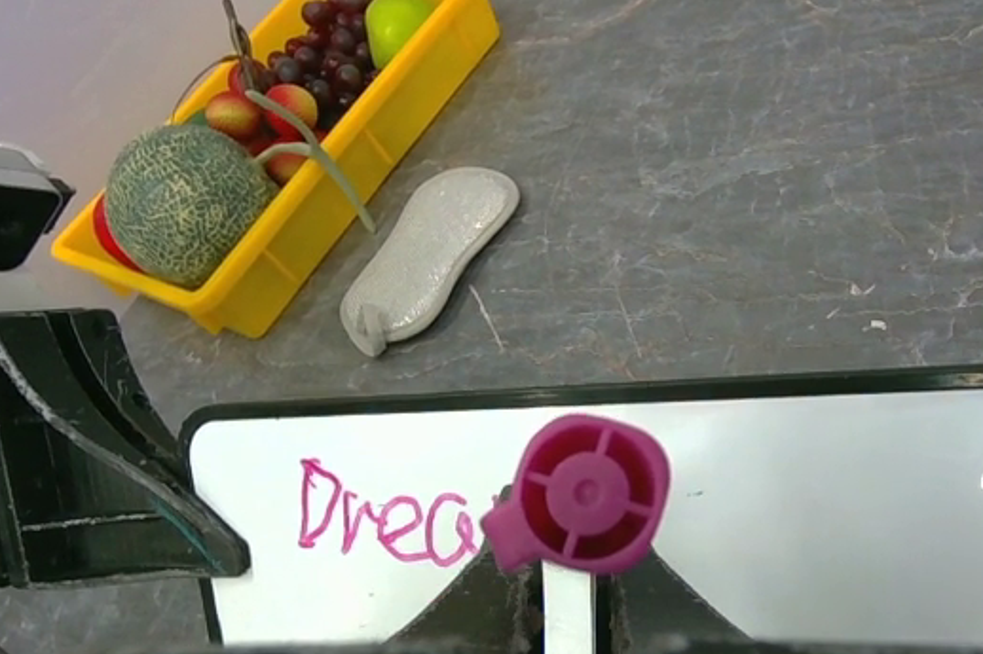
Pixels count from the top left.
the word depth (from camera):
23.9 centimeters
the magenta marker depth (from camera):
8.2 centimeters
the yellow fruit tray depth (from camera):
52.2 centimeters
